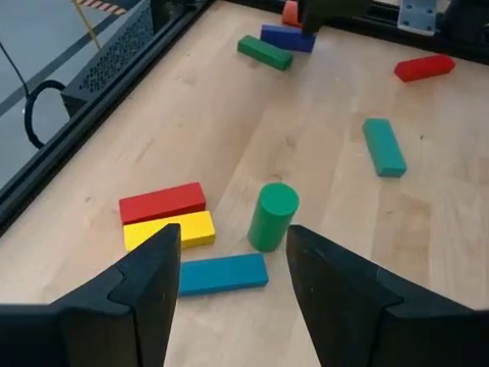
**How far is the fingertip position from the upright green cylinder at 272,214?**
The upright green cylinder at 272,214 is 136 mm away.

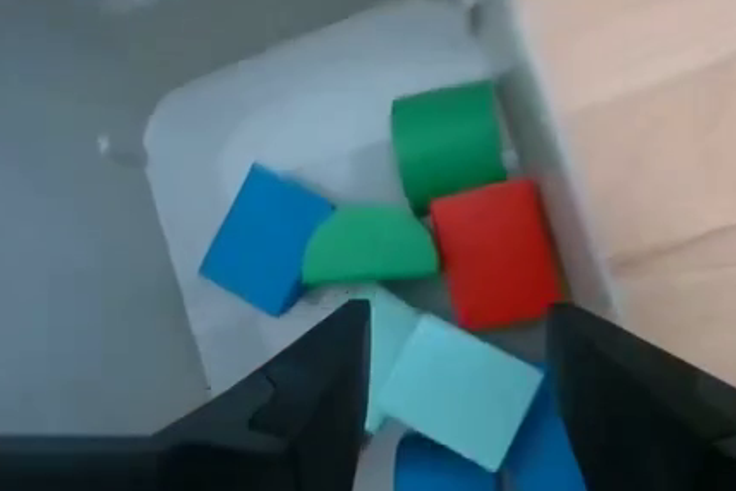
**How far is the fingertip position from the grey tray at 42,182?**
The grey tray at 42,182 is 124 mm away.

